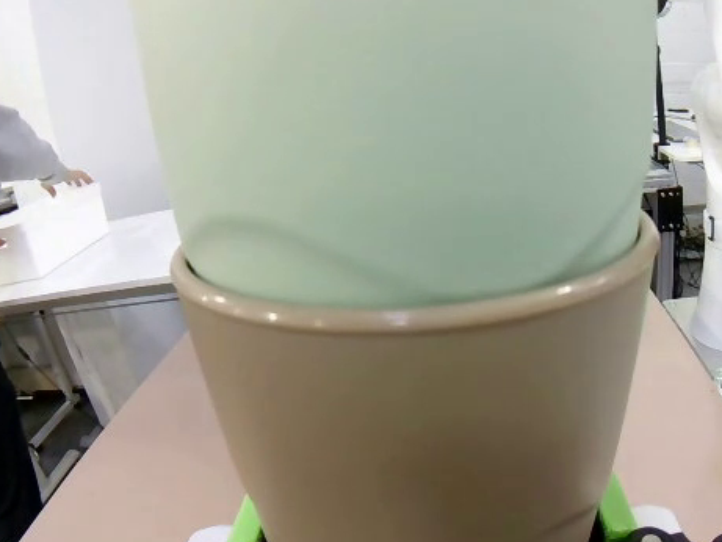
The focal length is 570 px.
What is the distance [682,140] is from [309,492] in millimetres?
2330

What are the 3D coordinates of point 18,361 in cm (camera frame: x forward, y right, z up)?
(240.1, -168.0, -42.0)

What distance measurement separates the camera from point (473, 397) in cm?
7.0

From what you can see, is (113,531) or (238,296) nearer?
(238,296)

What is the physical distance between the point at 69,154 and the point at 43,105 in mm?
200

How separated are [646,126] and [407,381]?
0.160 feet

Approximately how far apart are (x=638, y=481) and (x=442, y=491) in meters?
0.359

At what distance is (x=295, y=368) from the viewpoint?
0.072 meters

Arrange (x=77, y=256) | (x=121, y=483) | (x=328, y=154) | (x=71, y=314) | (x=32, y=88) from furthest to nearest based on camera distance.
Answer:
(x=71, y=314) > (x=32, y=88) > (x=77, y=256) > (x=121, y=483) > (x=328, y=154)

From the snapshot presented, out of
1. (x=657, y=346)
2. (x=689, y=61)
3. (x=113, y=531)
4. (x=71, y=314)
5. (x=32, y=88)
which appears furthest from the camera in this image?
(x=689, y=61)

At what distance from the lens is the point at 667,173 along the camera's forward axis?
177.5 centimetres

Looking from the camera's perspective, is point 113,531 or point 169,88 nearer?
point 169,88

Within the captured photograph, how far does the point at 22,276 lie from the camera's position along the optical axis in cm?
121.0

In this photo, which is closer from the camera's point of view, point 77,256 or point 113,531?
point 113,531

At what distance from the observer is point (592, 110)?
0.210ft

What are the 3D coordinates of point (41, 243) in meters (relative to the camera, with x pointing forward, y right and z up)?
(1.213, -0.765, 0.072)

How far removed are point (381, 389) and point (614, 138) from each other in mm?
44

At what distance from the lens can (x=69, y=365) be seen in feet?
7.905

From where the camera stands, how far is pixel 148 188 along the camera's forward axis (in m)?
2.249

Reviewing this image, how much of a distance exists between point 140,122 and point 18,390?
1493 millimetres

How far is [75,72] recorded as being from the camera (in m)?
1.787

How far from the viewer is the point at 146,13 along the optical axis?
0.224ft

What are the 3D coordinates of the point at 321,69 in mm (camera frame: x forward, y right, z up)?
(61, -4, 22)
